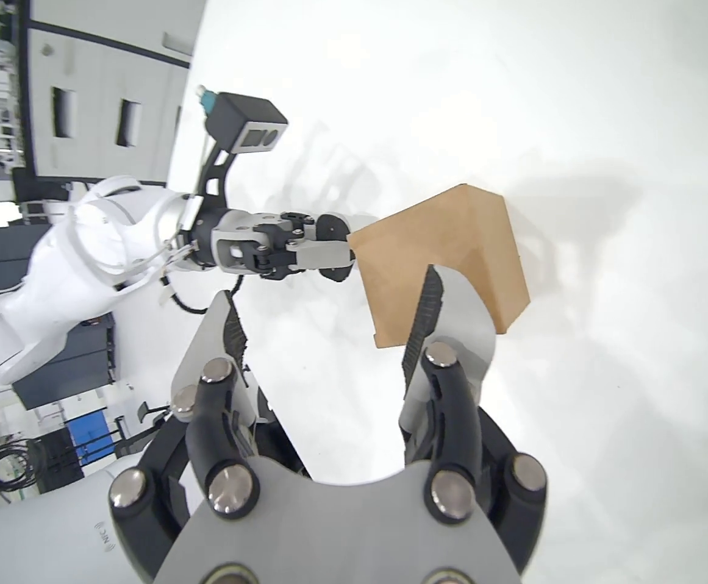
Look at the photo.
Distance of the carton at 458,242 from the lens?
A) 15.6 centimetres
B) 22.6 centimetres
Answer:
A)
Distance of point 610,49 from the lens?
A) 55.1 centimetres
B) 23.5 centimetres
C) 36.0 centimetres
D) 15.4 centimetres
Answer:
D)
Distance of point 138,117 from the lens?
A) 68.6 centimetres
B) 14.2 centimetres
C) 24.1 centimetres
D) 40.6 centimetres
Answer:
A)
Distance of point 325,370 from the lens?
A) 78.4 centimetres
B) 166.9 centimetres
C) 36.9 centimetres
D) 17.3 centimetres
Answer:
C)
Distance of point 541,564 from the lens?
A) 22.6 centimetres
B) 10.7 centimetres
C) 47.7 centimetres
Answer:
A)
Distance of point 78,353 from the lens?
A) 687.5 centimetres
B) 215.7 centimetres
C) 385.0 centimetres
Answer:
C)
